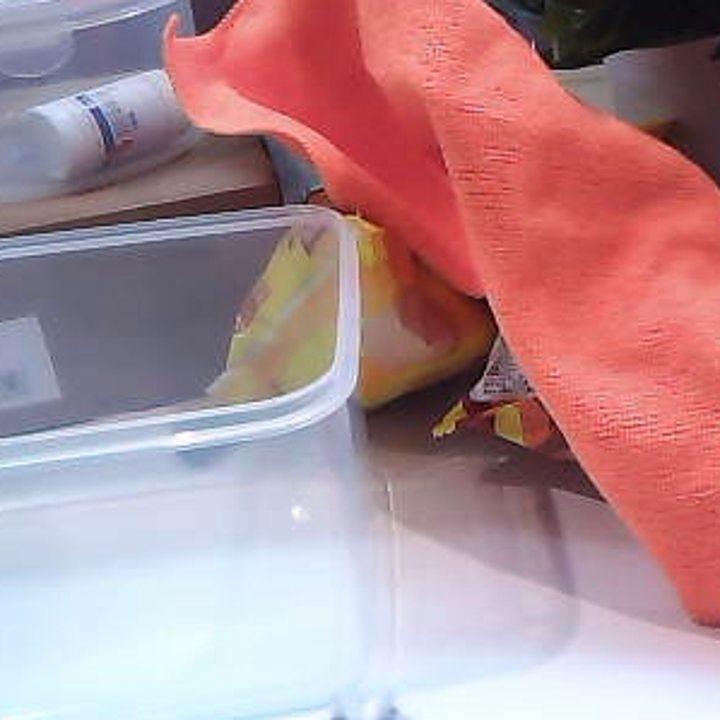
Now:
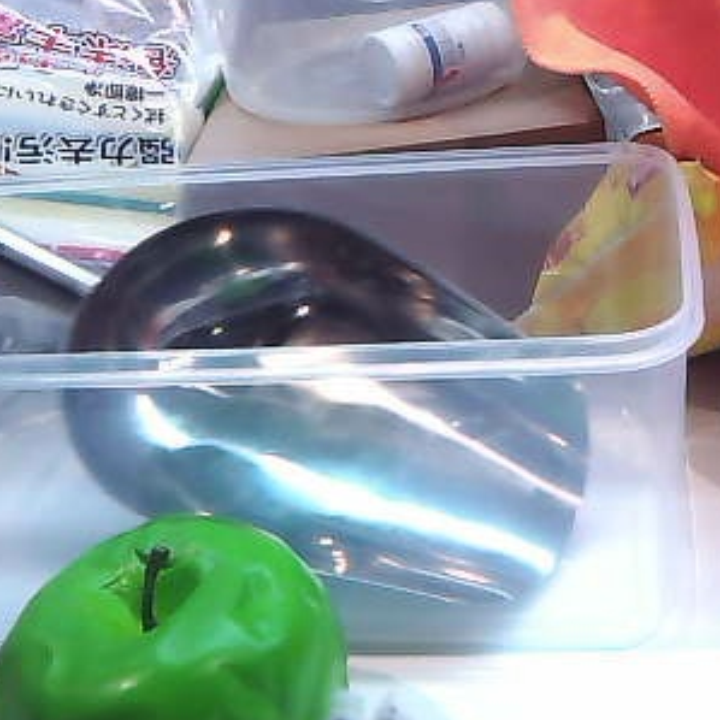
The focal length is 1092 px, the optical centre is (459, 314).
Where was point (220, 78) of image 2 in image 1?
out of view
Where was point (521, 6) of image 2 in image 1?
[178, 75]
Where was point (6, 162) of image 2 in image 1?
out of view
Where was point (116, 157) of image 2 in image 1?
out of view
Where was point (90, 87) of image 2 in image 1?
out of view
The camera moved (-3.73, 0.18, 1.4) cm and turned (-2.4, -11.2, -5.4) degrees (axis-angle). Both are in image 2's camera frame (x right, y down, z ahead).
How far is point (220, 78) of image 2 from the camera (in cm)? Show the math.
Match in image 1: out of view, so can't triangulate
Depth ≈ 51.5 cm
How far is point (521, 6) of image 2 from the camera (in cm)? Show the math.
Match in image 1: (178, 75)
Lens distortion: small
Corrected for the turn = (178, 75) rotated by (2.4, 11.2, 5.4) degrees = (421, 19)
Parallax in x = 421 − 521 = -100 px
Pixels from centre = 421 − 459 = -38 px
Depth = (focal length × move right − pixels from centre × move ahead) ÷ parallax = (1092 × (-3.73) − (-38) × 1.4) ÷ (-100) = (-4073.16 − (-53.2)) ÷ (-100) = -4019.96 ÷ (-100) = 40.2 cm
